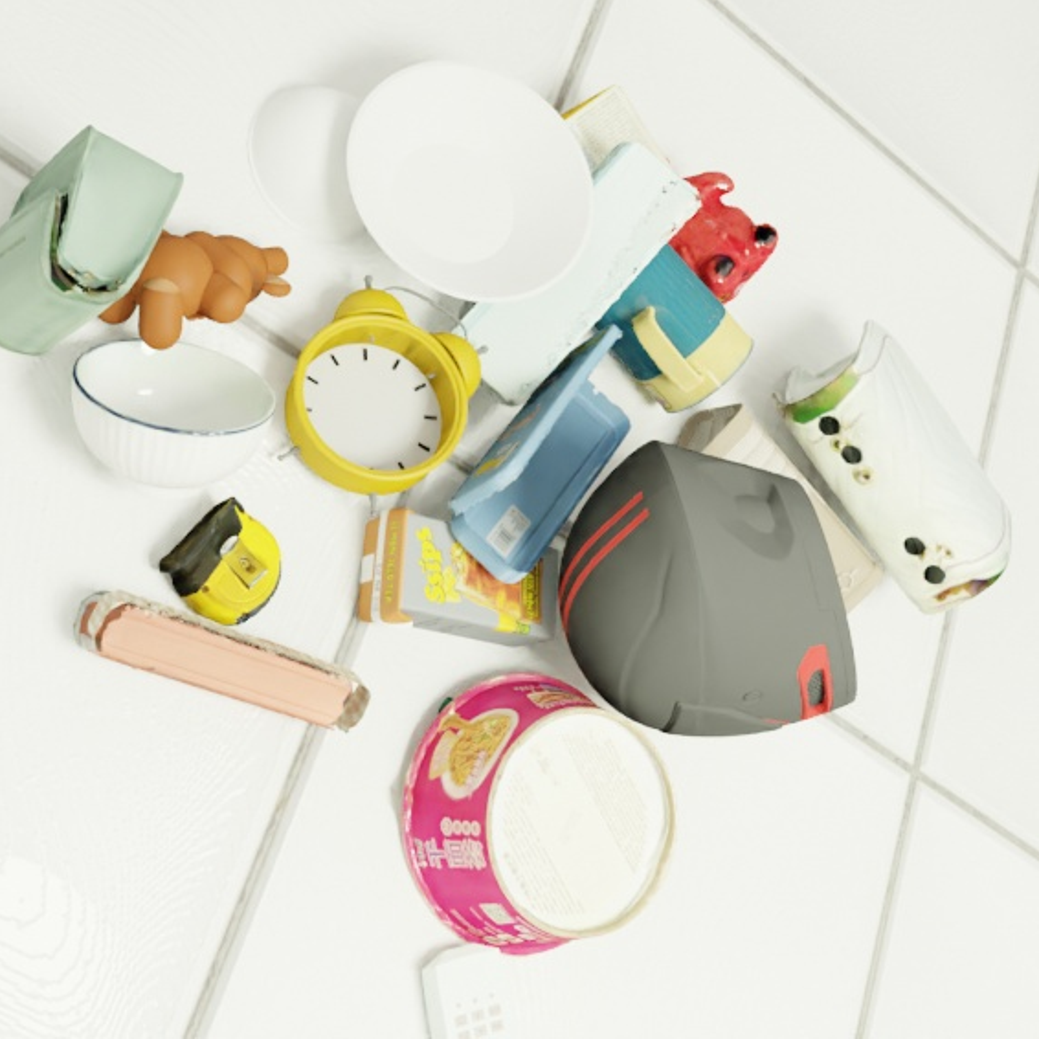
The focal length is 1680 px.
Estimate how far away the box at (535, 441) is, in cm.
111.5
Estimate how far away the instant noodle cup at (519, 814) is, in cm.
105.3
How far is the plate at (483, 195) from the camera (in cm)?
111.6
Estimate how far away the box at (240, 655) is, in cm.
99.7
